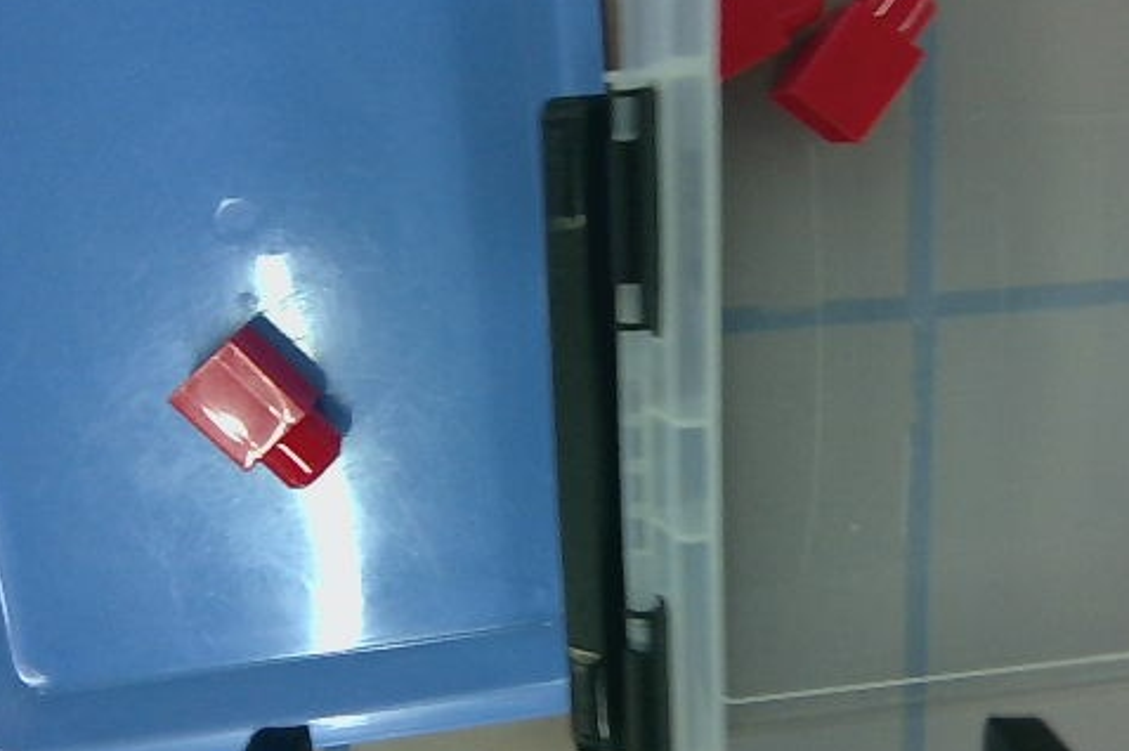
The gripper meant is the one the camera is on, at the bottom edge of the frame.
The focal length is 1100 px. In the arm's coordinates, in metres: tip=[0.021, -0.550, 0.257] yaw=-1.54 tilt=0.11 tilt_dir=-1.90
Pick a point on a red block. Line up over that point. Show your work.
Red block: pixel (846, 76)
Where the gripper would land: (558, 504)
Offset right in the picture ≈ 0.109 m
Offset up in the picture ≈ 0.114 m
Picture right, in the arm's axes = (cos(yaw), sin(yaw)) = (cos(-1.54), sin(-1.54)) = (0.031, -1.000)
Picture up, in the arm's axes = (-sin(yaw), cos(yaw)) = (1.000, 0.031)
Move = offset right · picture right + offset up · picture up = 0.109 · (0.031, -1.000) + 0.114 · (1.000, 0.031) = (0.117, -0.105) m
Target = tip + move = (0.021, -0.550) + (0.117, -0.105) = (0.138, -0.655) m
Length of the move = √(0.117² + (-0.105)²) = 0.157 m
Lined up before moving (within 0.02 m)? 0.157 ≥ 0.02, so no
